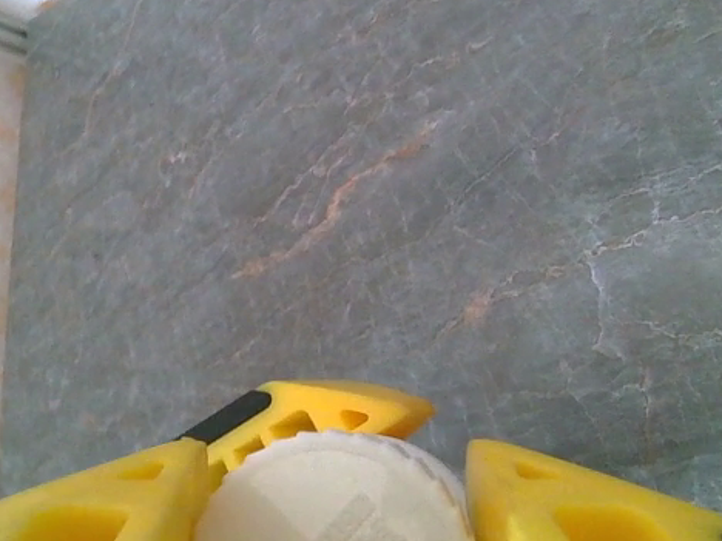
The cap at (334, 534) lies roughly 1.6 centimetres from the fingertips.
